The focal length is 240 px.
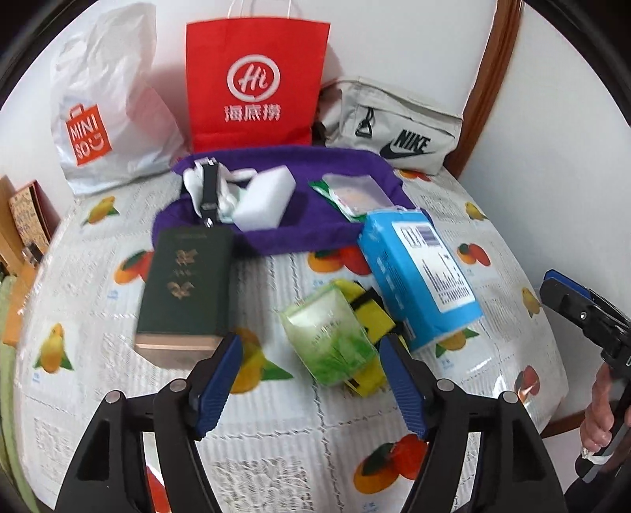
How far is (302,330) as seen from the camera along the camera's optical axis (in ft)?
0.62

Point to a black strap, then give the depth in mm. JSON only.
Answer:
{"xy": [208, 185], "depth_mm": 273}

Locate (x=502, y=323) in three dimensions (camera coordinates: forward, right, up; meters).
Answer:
(0.275, 0.287, -0.074)

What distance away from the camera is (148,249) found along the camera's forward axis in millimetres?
252

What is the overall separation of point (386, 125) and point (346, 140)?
0.283ft

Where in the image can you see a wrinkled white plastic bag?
[103, 103]

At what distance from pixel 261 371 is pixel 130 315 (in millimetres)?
154

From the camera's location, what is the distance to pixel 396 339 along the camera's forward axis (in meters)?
0.10

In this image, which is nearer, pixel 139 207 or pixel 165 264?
pixel 165 264

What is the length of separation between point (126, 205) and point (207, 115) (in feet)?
0.66

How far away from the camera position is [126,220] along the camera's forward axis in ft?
0.90

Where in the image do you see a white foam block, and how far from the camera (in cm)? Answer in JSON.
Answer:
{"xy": [264, 203], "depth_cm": 24.9}

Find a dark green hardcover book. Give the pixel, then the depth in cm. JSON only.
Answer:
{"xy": [185, 284], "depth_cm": 17.1}

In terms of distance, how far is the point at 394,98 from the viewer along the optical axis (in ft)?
1.18

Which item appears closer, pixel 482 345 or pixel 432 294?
pixel 432 294

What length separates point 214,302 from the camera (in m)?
0.17

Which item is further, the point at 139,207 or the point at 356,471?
the point at 139,207

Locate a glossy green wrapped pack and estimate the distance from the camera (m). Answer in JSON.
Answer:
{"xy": [331, 336], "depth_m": 0.186}

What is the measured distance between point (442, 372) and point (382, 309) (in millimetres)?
102

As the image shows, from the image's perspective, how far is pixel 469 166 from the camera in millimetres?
586

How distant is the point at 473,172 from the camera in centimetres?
58.1

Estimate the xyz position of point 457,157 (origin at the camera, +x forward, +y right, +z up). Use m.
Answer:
(0.601, 0.461, 0.368)
